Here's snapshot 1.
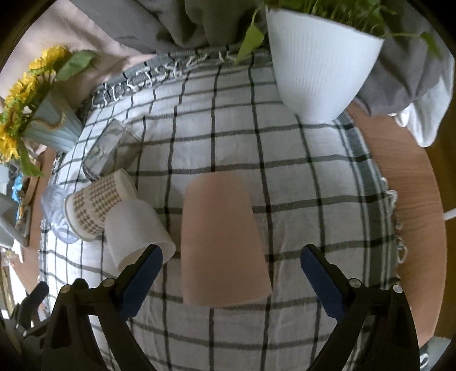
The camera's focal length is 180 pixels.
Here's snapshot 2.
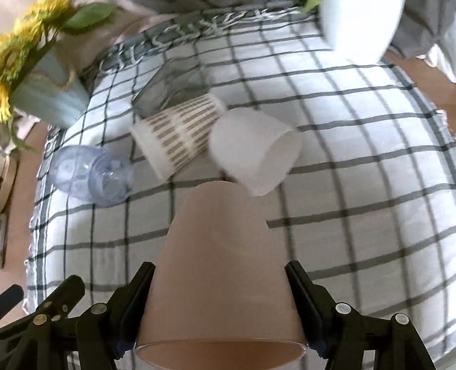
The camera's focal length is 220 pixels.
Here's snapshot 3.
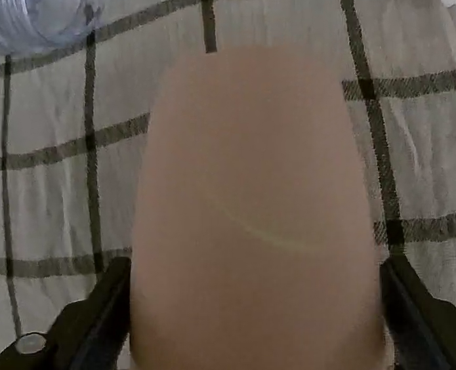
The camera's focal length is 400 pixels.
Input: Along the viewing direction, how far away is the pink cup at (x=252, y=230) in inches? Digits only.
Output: 3.2
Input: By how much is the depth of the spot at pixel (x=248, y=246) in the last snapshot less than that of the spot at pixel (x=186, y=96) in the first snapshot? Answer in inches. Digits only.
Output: 7.3
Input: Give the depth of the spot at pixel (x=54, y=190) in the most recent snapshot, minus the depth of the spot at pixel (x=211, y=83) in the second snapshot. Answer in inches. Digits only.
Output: -4.8
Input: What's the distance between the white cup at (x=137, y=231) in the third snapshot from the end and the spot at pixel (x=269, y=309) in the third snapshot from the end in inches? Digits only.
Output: 6.0
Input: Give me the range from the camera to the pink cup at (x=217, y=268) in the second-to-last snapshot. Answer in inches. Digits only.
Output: 3.1
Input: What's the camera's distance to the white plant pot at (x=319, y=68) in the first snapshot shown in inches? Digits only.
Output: 5.0
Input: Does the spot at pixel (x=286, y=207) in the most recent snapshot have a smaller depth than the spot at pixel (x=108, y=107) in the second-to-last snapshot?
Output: Yes
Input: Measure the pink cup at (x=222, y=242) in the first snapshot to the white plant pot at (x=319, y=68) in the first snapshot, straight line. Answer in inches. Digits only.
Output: 7.5
